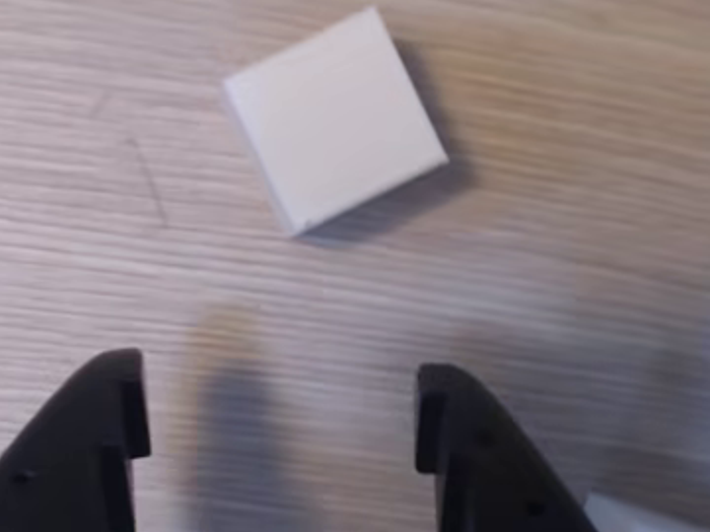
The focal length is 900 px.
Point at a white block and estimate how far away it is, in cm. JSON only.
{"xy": [330, 111], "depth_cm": 13.7}
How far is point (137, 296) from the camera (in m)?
0.150
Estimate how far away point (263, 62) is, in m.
0.137
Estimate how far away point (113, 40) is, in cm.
14.9
